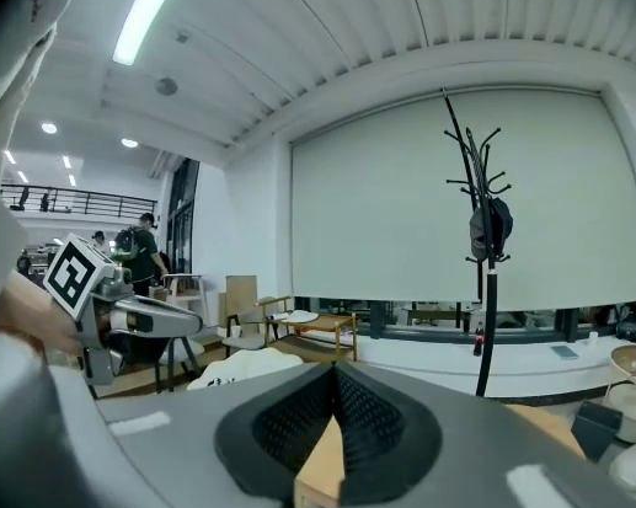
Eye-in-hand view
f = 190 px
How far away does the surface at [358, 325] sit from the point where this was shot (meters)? 1.77
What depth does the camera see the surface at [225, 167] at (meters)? 2.64
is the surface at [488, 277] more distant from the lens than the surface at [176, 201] No.
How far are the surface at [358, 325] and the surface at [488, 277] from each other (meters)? 1.33
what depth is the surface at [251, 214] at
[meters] 2.15
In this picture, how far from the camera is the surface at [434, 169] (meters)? 1.25
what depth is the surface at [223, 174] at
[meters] 2.67
